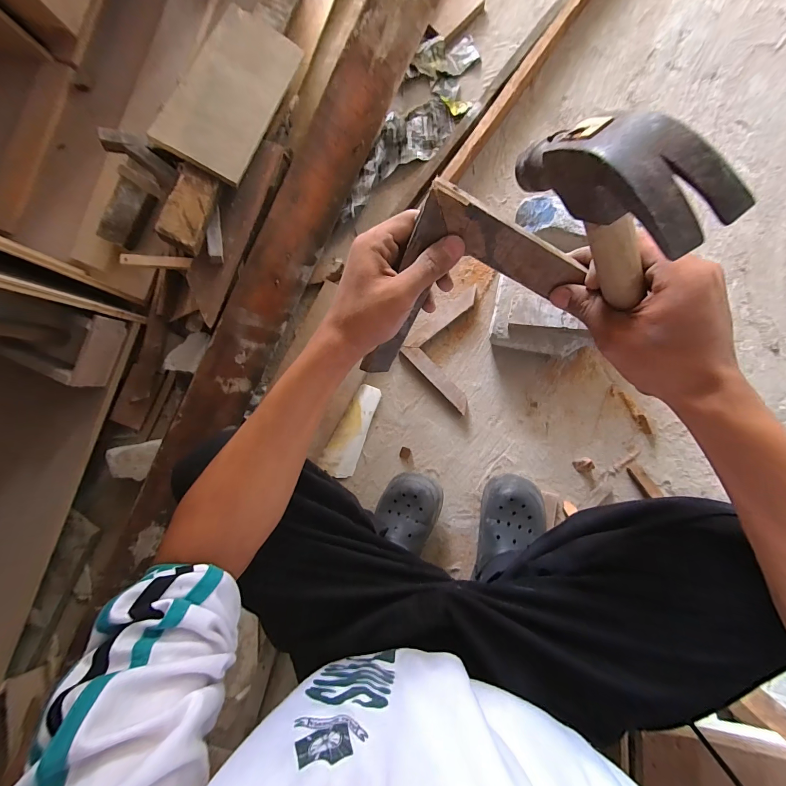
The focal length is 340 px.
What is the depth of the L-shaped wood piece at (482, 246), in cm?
29.9
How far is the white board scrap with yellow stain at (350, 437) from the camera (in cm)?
72.1
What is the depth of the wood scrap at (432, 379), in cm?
69.5
